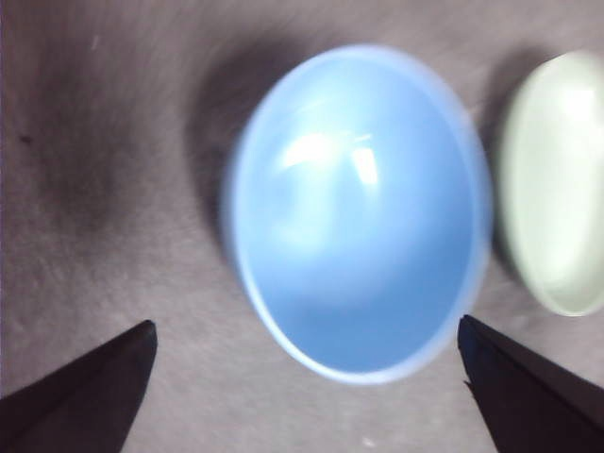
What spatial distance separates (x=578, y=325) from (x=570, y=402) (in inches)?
13.85

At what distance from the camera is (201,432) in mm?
193

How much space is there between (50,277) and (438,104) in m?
0.19

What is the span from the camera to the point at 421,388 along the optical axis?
0.27 meters

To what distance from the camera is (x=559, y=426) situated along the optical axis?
0.08 meters

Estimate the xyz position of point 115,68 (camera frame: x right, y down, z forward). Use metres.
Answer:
(-0.077, -0.063, 0.171)

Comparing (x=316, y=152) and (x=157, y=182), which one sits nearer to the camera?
(x=157, y=182)

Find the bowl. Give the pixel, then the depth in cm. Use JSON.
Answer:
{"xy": [359, 212], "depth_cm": 23.4}

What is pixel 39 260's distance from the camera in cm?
15.8

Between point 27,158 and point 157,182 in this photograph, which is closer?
point 27,158

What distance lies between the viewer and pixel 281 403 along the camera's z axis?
0.21 metres

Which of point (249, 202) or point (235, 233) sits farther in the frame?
point (249, 202)

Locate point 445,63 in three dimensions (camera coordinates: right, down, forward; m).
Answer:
(0.087, -0.104, 0.273)

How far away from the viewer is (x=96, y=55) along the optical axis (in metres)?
0.17

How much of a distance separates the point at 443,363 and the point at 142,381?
8.49 inches

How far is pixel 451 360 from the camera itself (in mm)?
283

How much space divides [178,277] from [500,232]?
0.22 meters

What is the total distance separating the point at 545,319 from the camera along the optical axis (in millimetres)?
341
